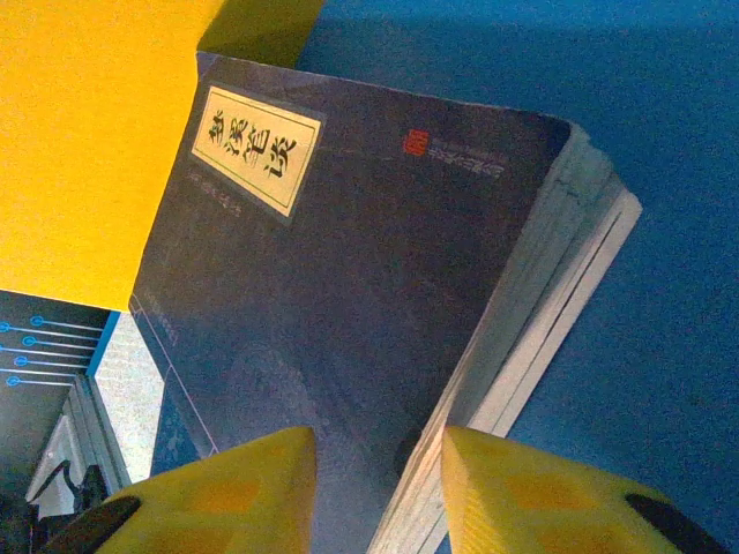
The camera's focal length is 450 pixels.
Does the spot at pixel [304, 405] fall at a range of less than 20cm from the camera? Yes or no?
yes
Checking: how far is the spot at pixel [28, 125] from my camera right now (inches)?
6.9in
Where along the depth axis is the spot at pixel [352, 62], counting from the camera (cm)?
19.2cm
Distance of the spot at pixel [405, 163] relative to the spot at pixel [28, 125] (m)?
0.165m
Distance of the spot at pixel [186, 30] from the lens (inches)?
7.6in
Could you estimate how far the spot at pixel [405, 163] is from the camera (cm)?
9.9cm
